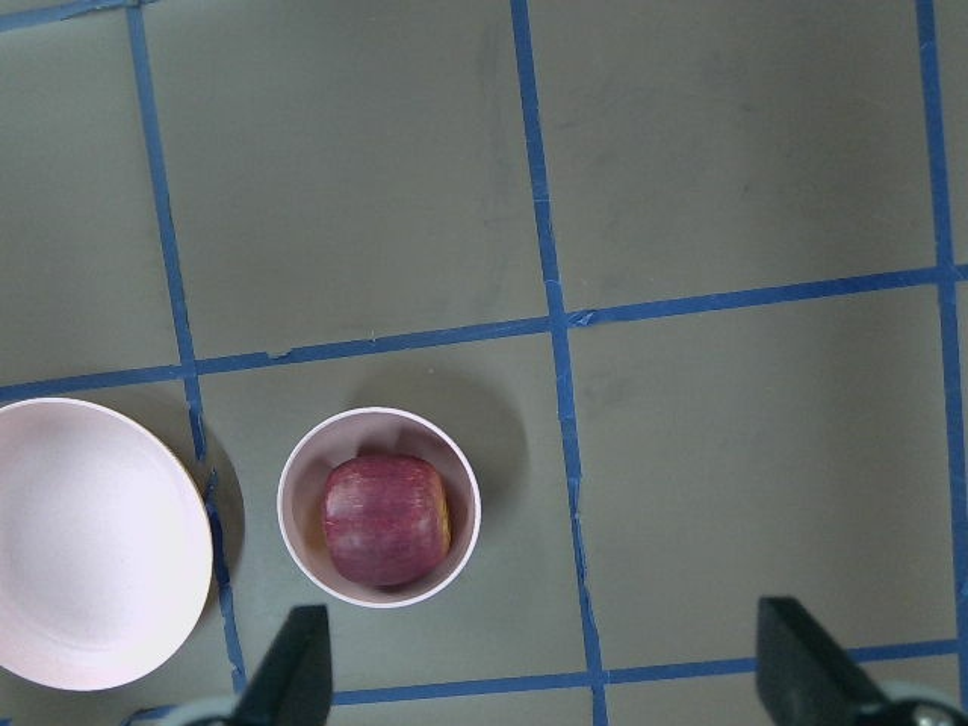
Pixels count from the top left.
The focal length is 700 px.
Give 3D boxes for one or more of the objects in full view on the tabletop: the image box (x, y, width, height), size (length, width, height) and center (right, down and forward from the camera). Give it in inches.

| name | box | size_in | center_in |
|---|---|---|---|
| pink bowl | [277, 407, 204, 201] | [4.6, 4.5, 2.1] | [-2.4, 3.3, 17.2] |

